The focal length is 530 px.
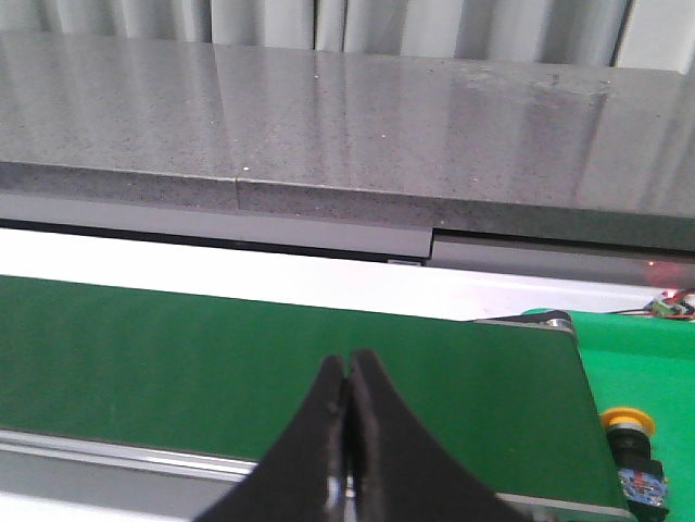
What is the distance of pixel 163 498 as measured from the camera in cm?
37.2

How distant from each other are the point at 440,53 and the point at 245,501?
1033 mm

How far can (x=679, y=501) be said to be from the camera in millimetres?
370

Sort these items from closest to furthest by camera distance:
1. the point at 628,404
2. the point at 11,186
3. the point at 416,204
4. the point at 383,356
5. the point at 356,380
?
the point at 356,380 → the point at 383,356 → the point at 628,404 → the point at 416,204 → the point at 11,186

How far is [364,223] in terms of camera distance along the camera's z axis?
58.4 centimetres

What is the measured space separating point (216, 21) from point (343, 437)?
107.1cm

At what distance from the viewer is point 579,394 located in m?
0.365

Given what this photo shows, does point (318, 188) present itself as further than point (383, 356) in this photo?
Yes

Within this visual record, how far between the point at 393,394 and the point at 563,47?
1.057m

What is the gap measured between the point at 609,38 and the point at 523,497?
3.039ft

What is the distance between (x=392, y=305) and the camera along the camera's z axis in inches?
21.49

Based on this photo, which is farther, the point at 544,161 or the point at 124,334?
the point at 544,161

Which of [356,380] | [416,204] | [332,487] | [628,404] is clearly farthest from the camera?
[416,204]

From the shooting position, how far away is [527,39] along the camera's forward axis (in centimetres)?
97.9

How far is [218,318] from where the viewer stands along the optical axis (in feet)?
1.398

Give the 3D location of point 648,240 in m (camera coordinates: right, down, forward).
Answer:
(0.301, -0.009, 0.543)

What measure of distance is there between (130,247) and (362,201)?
278mm

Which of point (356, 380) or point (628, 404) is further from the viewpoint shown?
point (628, 404)

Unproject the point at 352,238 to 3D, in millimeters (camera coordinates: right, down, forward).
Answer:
(1, -13, 606)

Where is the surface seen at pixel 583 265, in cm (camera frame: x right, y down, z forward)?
(25.2, 1.8, 58.2)

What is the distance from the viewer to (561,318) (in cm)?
43.2

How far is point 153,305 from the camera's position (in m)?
0.437

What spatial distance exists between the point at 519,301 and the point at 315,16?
2.341 feet
